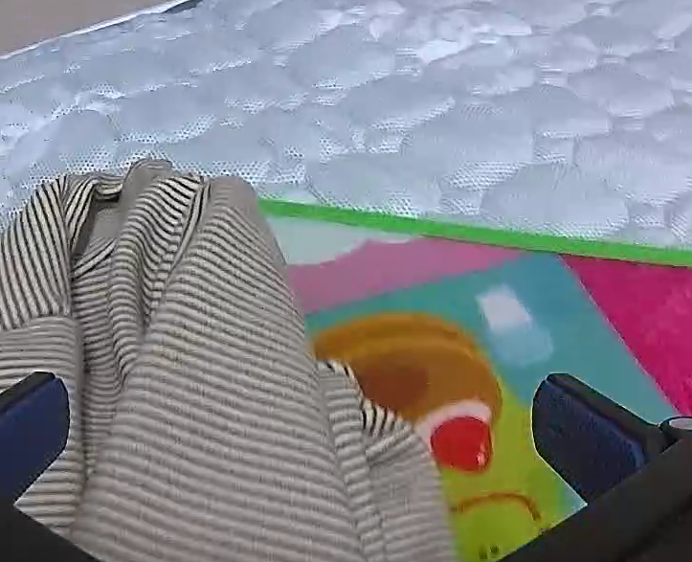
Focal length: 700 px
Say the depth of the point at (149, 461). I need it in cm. It's about 17.5cm away.
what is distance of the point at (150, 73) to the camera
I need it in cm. It's about 47.7cm away.
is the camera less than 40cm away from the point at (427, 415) yep
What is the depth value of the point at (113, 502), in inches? Close to 6.5in.
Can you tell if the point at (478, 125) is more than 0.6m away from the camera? nope
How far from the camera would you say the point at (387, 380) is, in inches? Maybe 11.0in.
